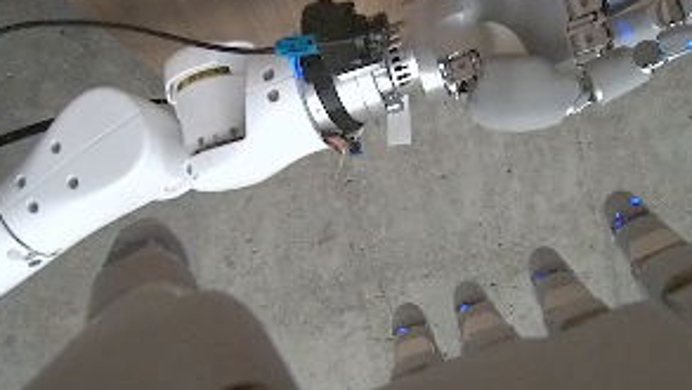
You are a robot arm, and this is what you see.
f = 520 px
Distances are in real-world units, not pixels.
distance from point column 308, row 50 to point column 431, row 15 is roughly 3.2 in
Looking at point column 308, row 50 and point column 421, row 161, the one further back is point column 421, row 161.
Between point column 258, row 157 and point column 140, row 13, the one closer to the camera is point column 258, row 157.
Measured from the camera, point column 431, row 15 is 13.2 in away.
Seen from the camera, point column 303, row 60 lies at a depth of 13.5 in.
